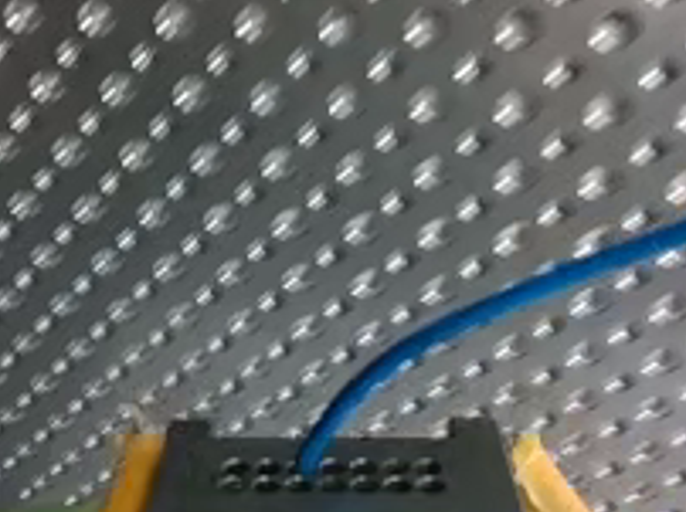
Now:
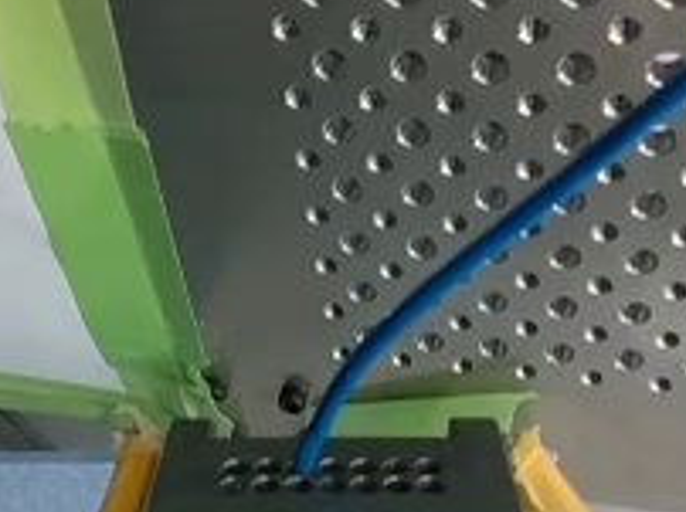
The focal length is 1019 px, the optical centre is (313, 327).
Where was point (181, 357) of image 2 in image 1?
out of view
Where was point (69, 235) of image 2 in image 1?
out of view
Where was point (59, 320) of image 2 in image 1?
out of view
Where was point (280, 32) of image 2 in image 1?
out of view
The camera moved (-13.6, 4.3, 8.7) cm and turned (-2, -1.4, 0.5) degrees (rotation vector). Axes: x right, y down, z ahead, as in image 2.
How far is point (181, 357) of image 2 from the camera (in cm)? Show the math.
In image 1: out of view, so can't triangulate
Estimated depth ≈ 36.7 cm
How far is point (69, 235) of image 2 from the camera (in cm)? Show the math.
In image 1: out of view, so can't triangulate
Estimated depth ≈ 33.4 cm
